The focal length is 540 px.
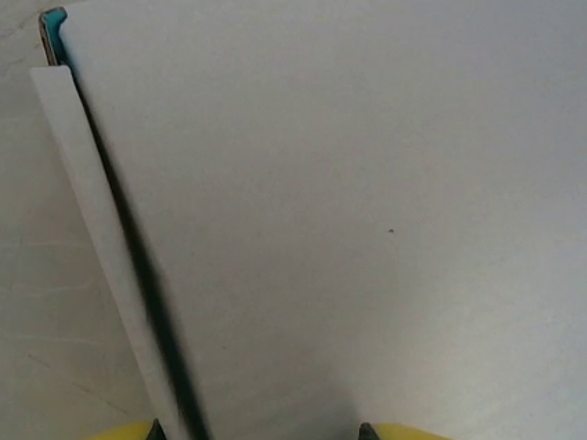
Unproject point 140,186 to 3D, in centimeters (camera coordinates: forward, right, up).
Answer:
(8.6, -2.5, 0.5)

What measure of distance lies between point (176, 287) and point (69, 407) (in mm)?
36

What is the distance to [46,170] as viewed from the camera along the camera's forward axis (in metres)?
0.100

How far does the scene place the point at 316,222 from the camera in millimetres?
97

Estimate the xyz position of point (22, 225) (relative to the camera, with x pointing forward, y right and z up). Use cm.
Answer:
(9.8, -5.1, -0.1)

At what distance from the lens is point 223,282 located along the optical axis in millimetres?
90

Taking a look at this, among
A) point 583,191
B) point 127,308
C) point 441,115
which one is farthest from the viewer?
point 583,191

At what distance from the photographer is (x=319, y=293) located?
0.318ft

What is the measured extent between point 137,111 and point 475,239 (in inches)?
2.86

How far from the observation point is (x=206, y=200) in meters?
0.090

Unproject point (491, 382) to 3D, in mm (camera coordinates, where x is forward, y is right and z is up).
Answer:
(115, 42, -35)

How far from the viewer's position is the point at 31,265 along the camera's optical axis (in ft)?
0.322

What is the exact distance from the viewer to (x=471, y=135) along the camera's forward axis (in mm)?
115

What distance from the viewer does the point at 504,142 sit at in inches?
4.72

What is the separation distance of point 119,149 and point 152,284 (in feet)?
0.074

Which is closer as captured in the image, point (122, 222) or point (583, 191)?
point (122, 222)

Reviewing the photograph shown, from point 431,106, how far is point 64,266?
7.8 cm

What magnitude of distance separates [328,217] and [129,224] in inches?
1.37

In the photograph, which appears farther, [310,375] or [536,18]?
[536,18]

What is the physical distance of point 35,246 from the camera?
0.324ft

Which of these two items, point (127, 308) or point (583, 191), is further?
point (583, 191)

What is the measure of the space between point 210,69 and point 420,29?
4.5 centimetres

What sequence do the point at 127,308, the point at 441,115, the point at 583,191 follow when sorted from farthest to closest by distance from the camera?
the point at 583,191 → the point at 441,115 → the point at 127,308
